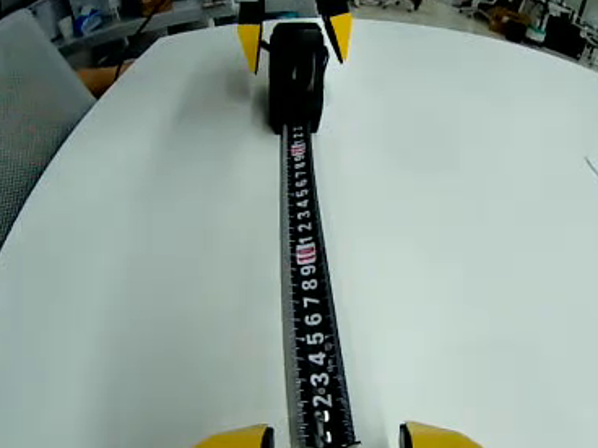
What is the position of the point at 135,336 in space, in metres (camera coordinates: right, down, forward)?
(-0.091, 0.058, 0.165)

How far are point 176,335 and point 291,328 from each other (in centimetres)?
6.2

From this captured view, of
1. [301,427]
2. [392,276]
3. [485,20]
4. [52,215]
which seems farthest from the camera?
[485,20]

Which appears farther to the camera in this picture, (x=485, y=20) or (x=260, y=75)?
(x=485, y=20)

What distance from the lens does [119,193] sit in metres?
0.246

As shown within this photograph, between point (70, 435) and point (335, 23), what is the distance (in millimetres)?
355

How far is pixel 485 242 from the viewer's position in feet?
0.651

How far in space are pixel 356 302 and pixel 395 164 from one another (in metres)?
0.125

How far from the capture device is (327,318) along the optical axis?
156 mm

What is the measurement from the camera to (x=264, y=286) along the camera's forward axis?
0.601 feet

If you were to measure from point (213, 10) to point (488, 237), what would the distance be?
3.480 ft

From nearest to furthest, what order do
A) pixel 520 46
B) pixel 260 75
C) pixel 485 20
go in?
pixel 260 75
pixel 520 46
pixel 485 20

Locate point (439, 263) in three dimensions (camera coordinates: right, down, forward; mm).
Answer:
(82, 22, 188)

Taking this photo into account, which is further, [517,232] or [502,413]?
[517,232]

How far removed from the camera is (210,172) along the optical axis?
25.4 centimetres

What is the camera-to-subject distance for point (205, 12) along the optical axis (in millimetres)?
907

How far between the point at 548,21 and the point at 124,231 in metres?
5.212

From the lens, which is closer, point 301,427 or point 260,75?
point 301,427

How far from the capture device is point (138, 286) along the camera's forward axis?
18.7cm

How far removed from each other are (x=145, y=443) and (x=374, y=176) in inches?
8.71

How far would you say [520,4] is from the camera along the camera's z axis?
3292mm

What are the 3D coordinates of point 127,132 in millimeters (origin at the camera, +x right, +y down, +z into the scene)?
(-176, -97, 312)

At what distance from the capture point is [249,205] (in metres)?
0.227
